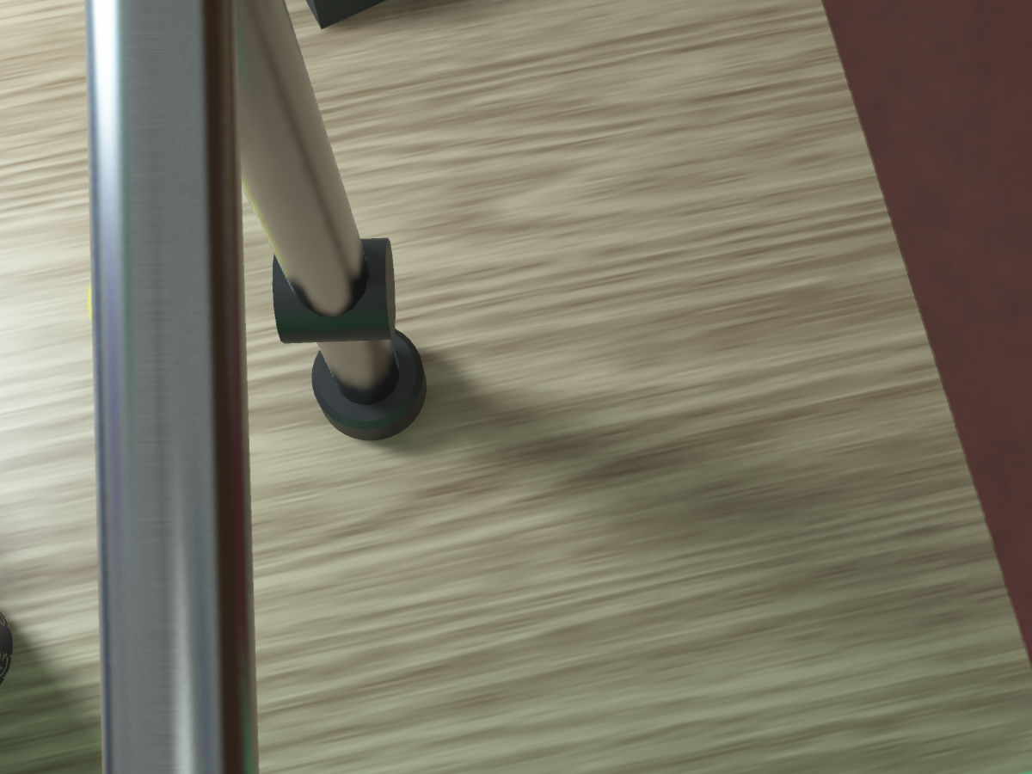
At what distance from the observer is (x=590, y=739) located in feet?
2.793

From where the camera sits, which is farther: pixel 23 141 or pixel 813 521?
pixel 23 141

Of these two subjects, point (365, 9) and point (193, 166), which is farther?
point (365, 9)

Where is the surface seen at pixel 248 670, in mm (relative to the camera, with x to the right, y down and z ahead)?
(-70, 74, 375)

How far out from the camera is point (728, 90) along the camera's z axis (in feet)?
3.203

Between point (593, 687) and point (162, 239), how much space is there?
1.824ft

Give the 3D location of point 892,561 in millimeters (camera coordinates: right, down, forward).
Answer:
(231, 107, 880)

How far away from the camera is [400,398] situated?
0.878 metres

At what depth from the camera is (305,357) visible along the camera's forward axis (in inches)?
36.38

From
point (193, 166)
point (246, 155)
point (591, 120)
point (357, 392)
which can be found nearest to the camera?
point (193, 166)

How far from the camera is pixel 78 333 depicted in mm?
931

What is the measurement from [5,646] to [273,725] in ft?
0.547

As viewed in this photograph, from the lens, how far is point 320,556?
2.906 feet

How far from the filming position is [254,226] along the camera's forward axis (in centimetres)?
95.1

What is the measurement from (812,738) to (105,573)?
57.9 centimetres

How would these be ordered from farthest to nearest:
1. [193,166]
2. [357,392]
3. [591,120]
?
1. [591,120]
2. [357,392]
3. [193,166]

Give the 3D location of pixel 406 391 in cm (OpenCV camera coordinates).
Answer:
(-6.7, 0.3, 88.0)

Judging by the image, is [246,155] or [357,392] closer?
[246,155]

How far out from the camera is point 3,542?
891mm

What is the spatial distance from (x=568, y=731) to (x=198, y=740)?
0.517 meters

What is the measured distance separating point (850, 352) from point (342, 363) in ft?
1.094

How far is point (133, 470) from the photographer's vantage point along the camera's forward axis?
0.364 metres
